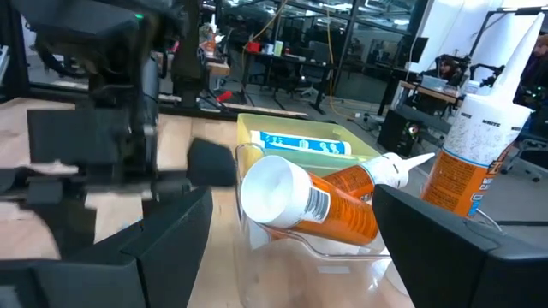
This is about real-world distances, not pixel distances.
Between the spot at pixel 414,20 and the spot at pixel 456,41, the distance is 0.90 meters.
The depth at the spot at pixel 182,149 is 0.53 meters.
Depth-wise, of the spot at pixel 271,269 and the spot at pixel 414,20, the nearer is the spot at pixel 271,269.
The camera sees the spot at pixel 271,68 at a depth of 4.43 meters.
